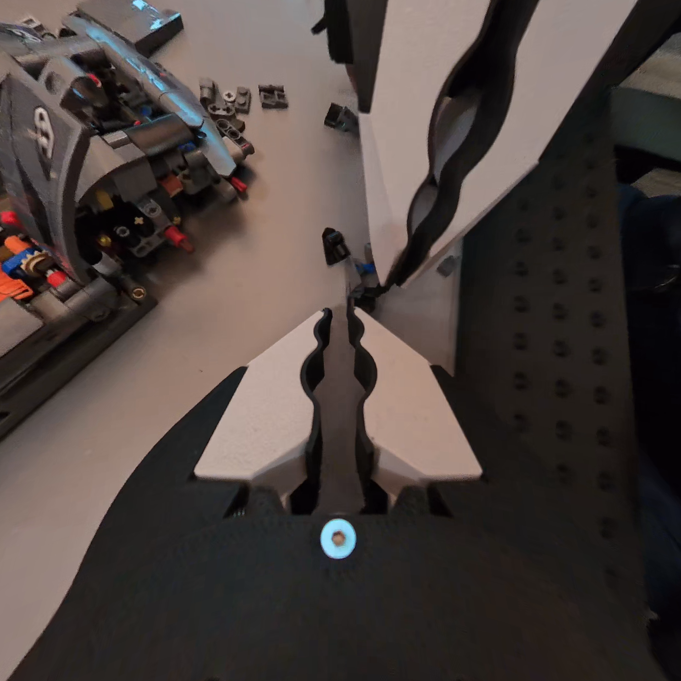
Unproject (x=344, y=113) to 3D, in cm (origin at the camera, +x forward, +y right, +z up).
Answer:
(18.3, 0.2, 14.5)

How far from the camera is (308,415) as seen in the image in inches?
3.04

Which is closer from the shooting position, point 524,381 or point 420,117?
point 420,117

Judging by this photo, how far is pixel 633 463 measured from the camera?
0.149 metres

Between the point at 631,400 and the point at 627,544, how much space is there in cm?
7.2

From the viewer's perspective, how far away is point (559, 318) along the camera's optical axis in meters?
0.161

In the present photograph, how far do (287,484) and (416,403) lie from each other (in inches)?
1.58

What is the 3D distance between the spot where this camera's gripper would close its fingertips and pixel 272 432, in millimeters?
90

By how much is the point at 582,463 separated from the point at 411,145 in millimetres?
169

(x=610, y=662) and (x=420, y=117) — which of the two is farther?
(x=420, y=117)

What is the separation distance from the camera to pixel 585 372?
0.156 m

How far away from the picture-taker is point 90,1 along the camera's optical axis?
6.69 inches

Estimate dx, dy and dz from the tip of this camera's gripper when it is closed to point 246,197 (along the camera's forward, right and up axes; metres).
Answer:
(0.018, -0.056, 0.070)

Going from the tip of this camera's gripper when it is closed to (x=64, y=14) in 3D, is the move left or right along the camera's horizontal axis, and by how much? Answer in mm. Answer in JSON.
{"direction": "left", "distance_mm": 170}

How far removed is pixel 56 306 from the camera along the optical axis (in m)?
0.109

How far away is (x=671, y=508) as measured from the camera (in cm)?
24.8

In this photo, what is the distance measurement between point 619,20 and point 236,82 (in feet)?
0.647

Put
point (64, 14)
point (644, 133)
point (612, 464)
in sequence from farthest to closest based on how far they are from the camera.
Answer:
point (644, 133) > point (64, 14) > point (612, 464)

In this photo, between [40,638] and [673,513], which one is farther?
[673,513]

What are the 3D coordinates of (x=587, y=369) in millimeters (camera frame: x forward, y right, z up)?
(156, 135, -16)

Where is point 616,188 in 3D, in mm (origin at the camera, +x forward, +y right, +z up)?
(185, 179, 98)

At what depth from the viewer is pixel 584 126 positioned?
0.192m

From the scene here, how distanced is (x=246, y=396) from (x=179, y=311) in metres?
0.096

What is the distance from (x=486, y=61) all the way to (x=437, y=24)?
27 mm

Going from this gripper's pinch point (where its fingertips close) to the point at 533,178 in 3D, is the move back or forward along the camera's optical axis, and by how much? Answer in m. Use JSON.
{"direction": "forward", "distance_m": 0.026}

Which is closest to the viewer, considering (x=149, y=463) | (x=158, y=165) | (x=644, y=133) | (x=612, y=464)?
(x=149, y=463)

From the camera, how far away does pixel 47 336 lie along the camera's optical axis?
10.8 cm
